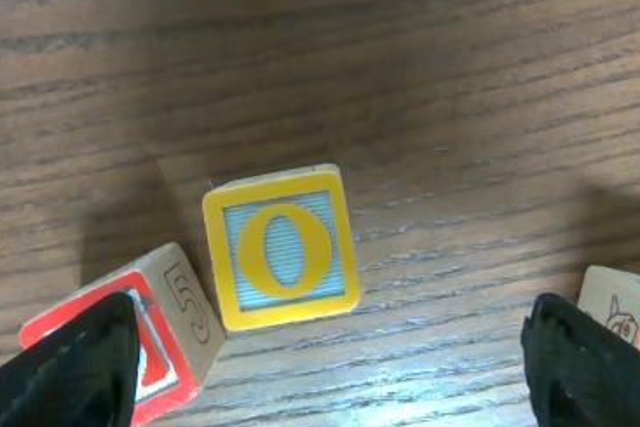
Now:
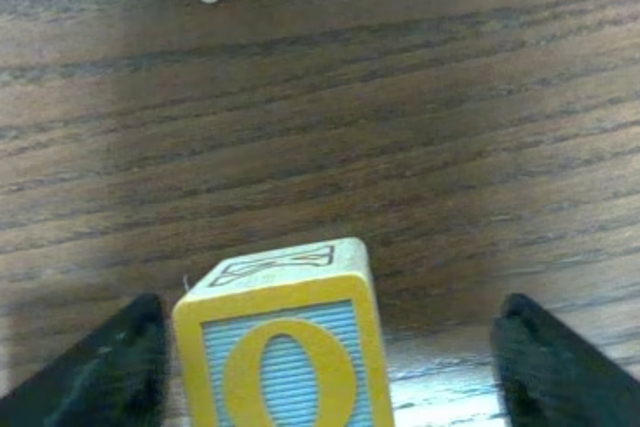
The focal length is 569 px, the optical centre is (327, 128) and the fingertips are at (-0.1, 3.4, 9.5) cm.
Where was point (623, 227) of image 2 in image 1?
[531, 155]
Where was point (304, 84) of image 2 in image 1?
[293, 48]
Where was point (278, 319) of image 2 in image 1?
[276, 205]
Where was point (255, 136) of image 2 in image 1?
[255, 88]
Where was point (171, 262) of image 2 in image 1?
[191, 184]
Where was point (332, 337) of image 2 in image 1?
[315, 217]
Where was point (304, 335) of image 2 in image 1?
[295, 216]
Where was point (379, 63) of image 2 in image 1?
[349, 32]
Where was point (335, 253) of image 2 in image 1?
[317, 168]
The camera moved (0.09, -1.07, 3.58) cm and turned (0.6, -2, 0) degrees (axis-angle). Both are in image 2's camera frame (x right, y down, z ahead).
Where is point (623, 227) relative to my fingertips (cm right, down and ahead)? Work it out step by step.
Same point in image 1: (531, 155)
Lens distortion: small
Corrected for the turn = (531, 155) rotated by (-0.6, 2, 0) degrees = (554, 161)
Shift in x = 554 - 623 = -69 px
Pixels from centre = 554 - 327 = 227 px
Depth = (focal length * move right - pixels from centre * move ahead) / shift = (569 * 0.09 - 227 * 3.58) / (-69) = (51.21 - 812.66) / (-69) = -761.45 / (-69) = 11.0 cm
Right of the camera = (x - centre x) * depth / focal length = (623 - 327) * 11.0 / 569 = 5.7 cm
Down from the camera = (y - centre y) * depth / focal length = (227 - 128) * 11.0 / 569 = 1.9 cm
From the fingertips = (right, down, depth) - fingertips = (5.7, 1.9, 11.0) - (-0.1, 3.4, 9.5) = (5.8, -1.5, 1.5) cm
Between the fingers? no
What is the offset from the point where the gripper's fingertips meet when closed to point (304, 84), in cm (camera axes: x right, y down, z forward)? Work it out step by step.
Same point in image 1: (293, 48)
Lens distortion: small
Corrected for the turn = (293, 48) rotated by (-0.6, 2, 0) degrees = (313, 54)
Shift in y = 54 - 84 = -30 px
Pixels from centre = 54 - 128 = -74 px
Depth = (focal length * move down - pixels from centre * move ahead) / shift = (569 * (-1.07) - (-74) * 3.58) / (-30) = (-608.83 - (-264.92)) / (-30) = -343.91 / (-30) = 11.5 cm
Right of the camera = (x - centre x) * depth / focal length = (304 - 327) * 11.5 / 569 = -0.5 cm
Down from the camera = (y - centre y) * depth / focal length = (84 - 128) * 11.5 / 569 = -0.9 cm
From the fingertips = (right, down, depth) - fingertips = (-0.5, -0.9, 11.5) - (-0.1, 3.4, 9.5) = (-0.4, -4.3, 2.0) cm
Between the fingers? no
